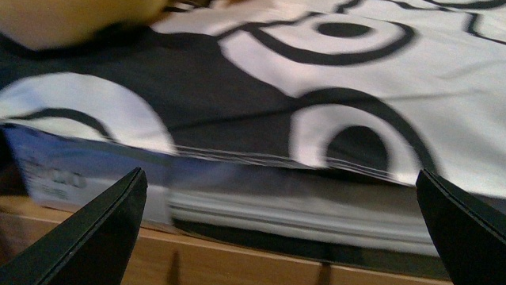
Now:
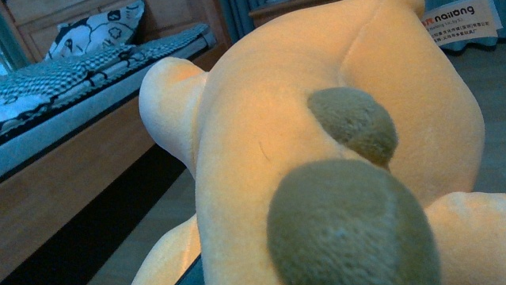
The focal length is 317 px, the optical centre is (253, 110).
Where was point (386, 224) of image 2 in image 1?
moved
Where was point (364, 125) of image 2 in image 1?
moved
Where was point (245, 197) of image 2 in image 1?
moved
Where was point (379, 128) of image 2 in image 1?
moved
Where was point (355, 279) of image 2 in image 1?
on the gripper
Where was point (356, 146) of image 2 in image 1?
moved
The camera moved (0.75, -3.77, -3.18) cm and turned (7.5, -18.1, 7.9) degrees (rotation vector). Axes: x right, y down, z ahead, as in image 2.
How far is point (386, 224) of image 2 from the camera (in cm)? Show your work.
Same point in image 1: it moved, so can't triangulate
Estimated depth ≈ 5.1 cm
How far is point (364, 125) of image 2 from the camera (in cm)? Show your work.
Same point in image 1: it moved, so can't triangulate
Estimated depth ≈ 6.6 cm
